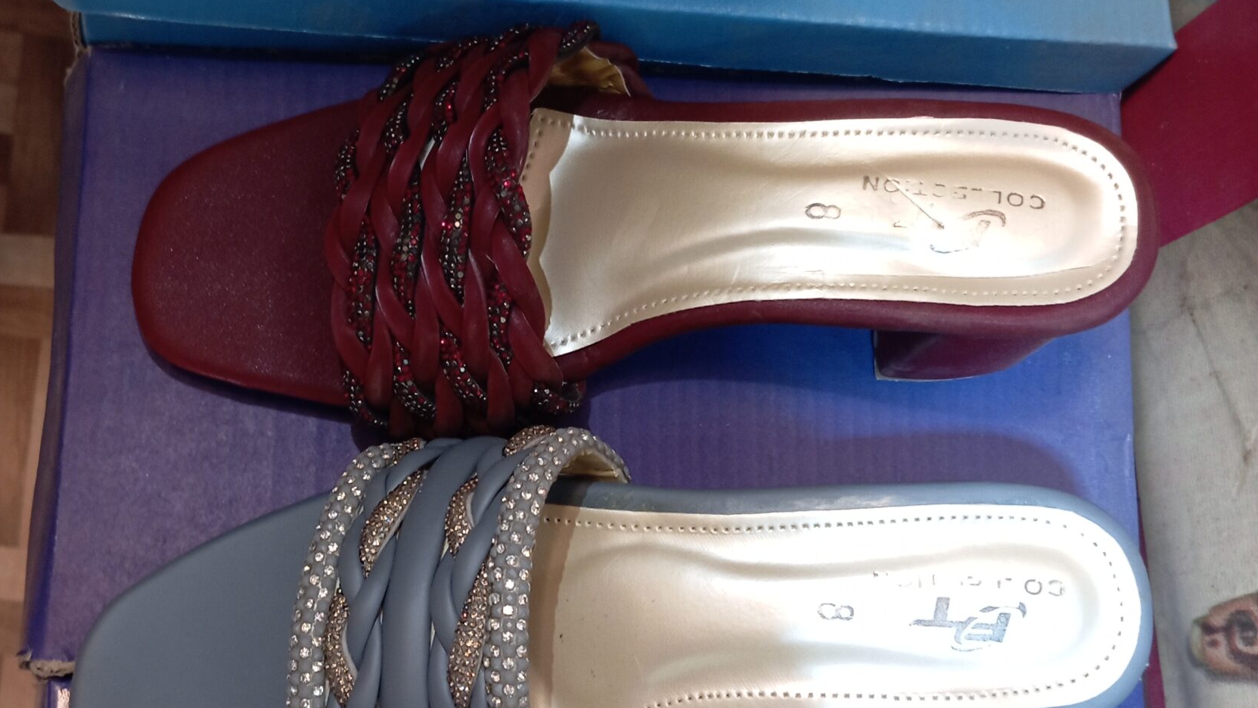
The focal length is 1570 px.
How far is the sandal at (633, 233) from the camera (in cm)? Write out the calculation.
Edge pixels: (130, 285), (1136, 162)
Actual size ≈ 25.3 cm
Apparent size = √((1136 - 130)² + (285 - 162)²) = 1013 px
Distance = focal length · actual size / apparent size = 1570 · 25.3 / 1013 = 39.2 cm
